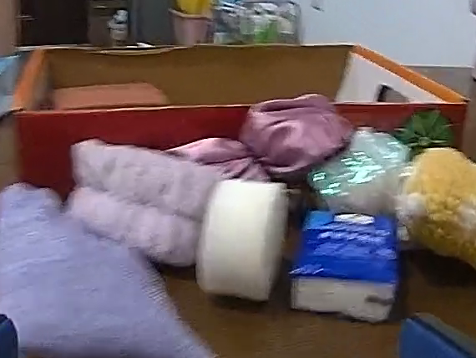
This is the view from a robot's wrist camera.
If the blue tissue pack and the white roll were packed in a box in reverse order from how the photo shows them, which side would the blue tissue pack be on, left or right?
=> left
In 'from the camera, the purple knit pouch is on the ___ of the white roll', which option is incorrect, right or left?
=> right
If this image were split down the middle into two tiles, which tile would hold the part of the rolled pink towel at (140, 193), left or right?
=> left
If the camera image is displayed rotated a half-turn, which side, left or right, would the blue tissue pack be on relative to the purple knit pouch?
=> left
